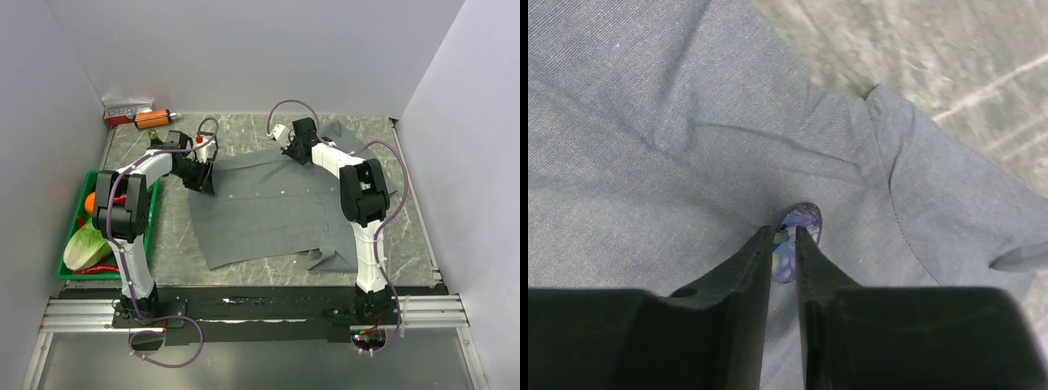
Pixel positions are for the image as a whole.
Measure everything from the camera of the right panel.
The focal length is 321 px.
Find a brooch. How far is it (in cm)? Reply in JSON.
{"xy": [804, 217], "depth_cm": 16.2}
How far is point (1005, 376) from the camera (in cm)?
2.8
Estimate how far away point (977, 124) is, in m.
0.215
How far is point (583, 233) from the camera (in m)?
0.130
